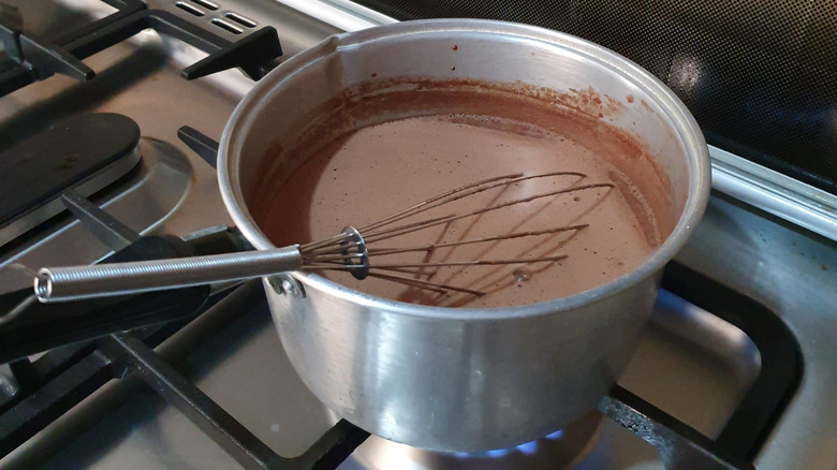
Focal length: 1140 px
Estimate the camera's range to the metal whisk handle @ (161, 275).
Around 0.372m
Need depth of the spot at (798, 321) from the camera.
Around 0.522m
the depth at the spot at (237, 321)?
Around 0.546m
